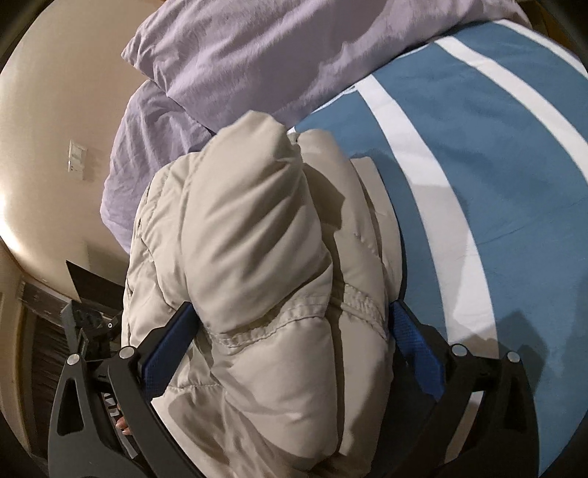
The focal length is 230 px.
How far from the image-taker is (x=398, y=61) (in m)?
0.197

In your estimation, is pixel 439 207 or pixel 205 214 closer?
pixel 205 214

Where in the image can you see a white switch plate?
[76,157]

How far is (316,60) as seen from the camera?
21.7 centimetres

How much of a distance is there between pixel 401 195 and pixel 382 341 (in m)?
0.101

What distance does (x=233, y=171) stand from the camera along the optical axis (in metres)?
0.085

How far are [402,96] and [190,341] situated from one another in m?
0.262

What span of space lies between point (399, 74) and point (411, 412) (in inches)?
12.07

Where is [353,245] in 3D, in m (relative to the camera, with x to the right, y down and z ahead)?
(0.027, 0.003, 0.101)

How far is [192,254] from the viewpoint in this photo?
0.087m

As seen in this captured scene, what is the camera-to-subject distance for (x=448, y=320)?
92 mm

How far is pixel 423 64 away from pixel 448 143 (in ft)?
0.451

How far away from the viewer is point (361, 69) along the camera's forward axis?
214 millimetres

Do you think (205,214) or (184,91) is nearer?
(205,214)

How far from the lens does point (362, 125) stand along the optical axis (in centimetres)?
20.2

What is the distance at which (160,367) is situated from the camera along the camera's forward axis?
0.219 feet

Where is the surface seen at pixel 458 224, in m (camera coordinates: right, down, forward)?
(0.096, -0.009, 0.107)

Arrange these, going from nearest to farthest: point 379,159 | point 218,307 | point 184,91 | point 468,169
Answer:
point 218,307 → point 468,169 → point 379,159 → point 184,91
